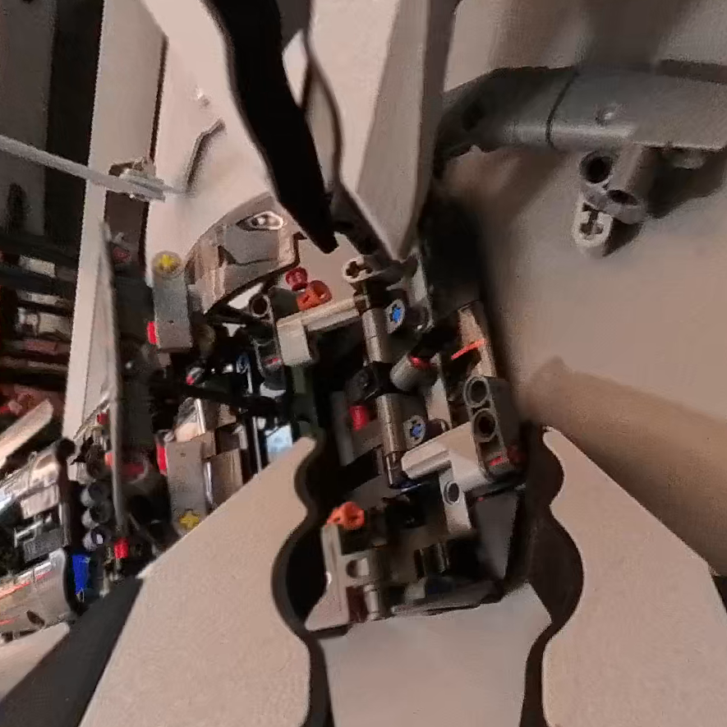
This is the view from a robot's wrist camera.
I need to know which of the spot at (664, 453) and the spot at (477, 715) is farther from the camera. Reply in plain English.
The spot at (477, 715), by depth.
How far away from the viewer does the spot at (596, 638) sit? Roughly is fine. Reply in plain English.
It's 7 centimetres away.
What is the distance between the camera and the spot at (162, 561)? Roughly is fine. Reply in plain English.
9 centimetres, roughly.
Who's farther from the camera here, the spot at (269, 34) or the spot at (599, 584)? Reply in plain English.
It would be the spot at (269, 34).
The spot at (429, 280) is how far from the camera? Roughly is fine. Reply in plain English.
17 centimetres from the camera.
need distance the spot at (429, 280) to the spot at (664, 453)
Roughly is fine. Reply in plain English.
Somewhere around 7 centimetres.
